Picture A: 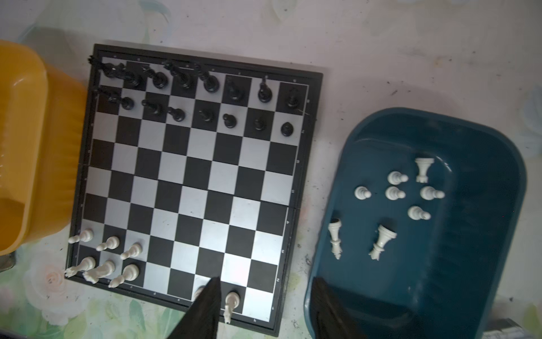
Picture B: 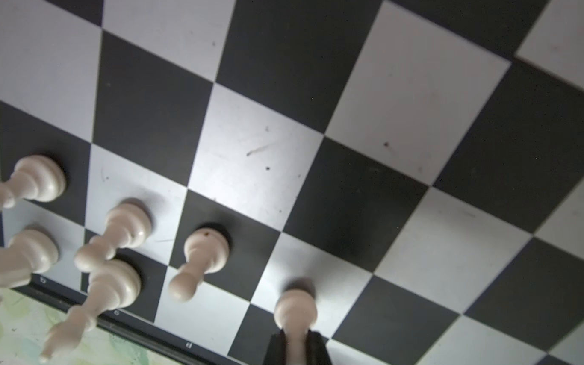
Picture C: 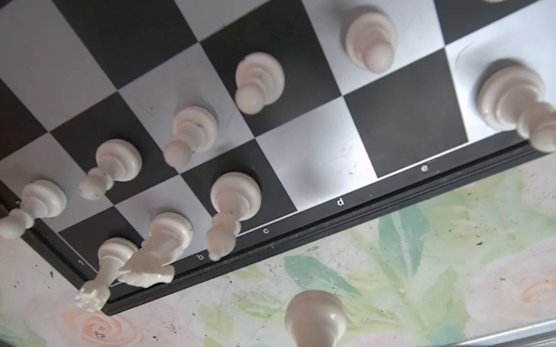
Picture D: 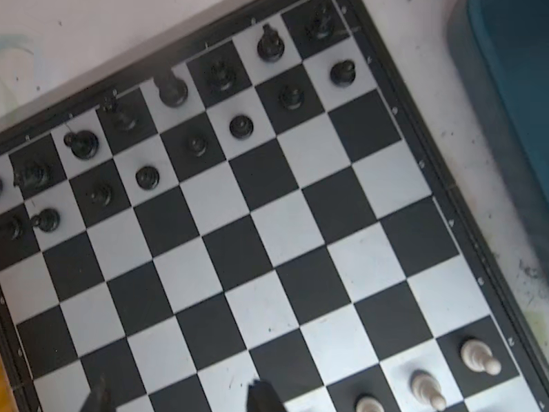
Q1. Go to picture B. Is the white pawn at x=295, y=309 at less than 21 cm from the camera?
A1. Yep

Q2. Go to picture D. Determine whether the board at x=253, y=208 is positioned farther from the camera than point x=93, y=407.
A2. Yep

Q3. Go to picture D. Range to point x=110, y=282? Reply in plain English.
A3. About 30.8 cm from the camera.

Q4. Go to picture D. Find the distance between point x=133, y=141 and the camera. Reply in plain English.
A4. It's 30.8 cm away.

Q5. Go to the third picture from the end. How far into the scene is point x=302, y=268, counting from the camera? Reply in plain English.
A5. Maybe 10.6 cm.

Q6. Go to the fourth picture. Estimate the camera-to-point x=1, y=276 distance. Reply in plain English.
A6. 30.4 cm from the camera.

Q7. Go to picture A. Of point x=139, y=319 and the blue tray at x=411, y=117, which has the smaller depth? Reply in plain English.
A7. the blue tray at x=411, y=117

